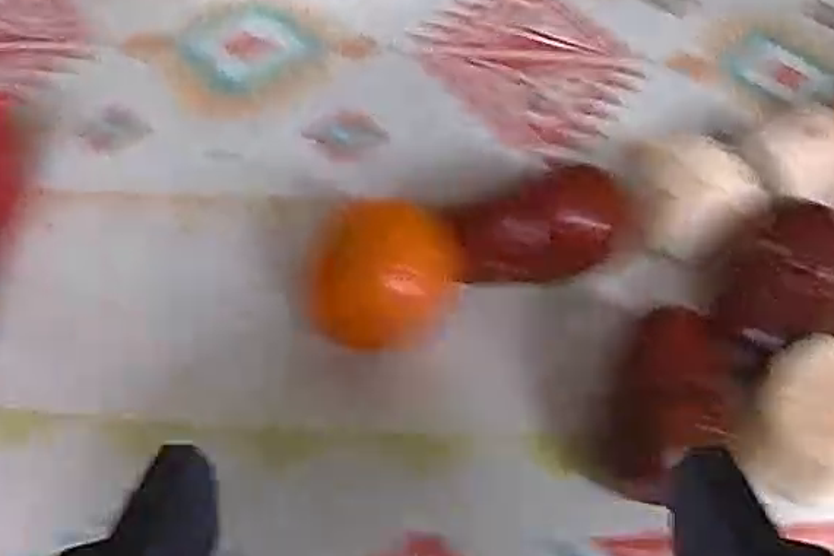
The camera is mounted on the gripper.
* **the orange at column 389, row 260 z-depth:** 18.6 centimeters
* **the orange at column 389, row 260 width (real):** 3.0 centimeters
